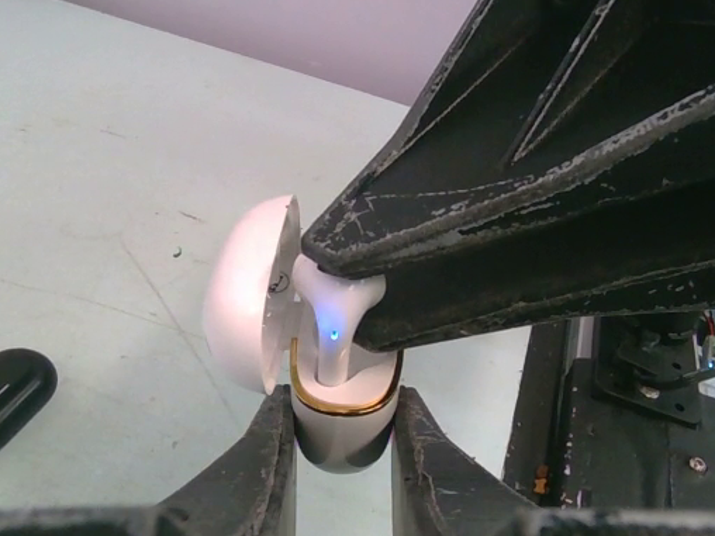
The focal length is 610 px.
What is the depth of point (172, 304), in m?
0.389
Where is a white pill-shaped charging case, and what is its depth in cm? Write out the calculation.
Location: (282, 307)
Opposite edges: (225, 244), (392, 417)
Apparent size = √((392 − 225)² + (417 − 244)²) = 240 px
True size ≈ 4.7 cm
Distance = focal length × true size / apparent size = 610 × 4.7 / 240 = 11.9 cm
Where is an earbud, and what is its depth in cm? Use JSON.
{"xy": [339, 297], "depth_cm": 10.6}
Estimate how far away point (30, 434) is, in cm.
30.3
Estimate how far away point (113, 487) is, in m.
0.291
